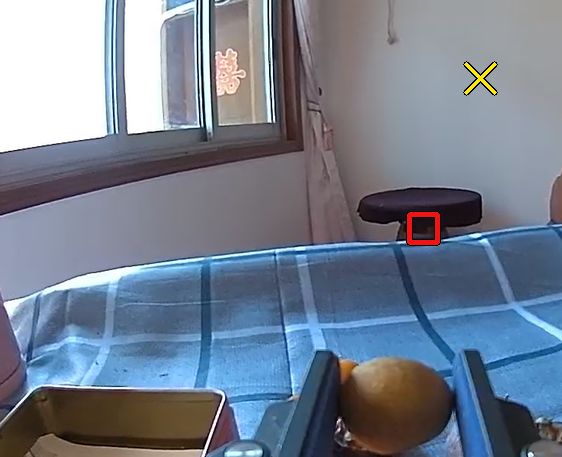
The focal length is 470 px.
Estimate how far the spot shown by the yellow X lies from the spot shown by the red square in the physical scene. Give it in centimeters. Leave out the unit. 93.8
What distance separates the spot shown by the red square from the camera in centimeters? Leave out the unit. 209.4
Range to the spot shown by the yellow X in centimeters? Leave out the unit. 228.6
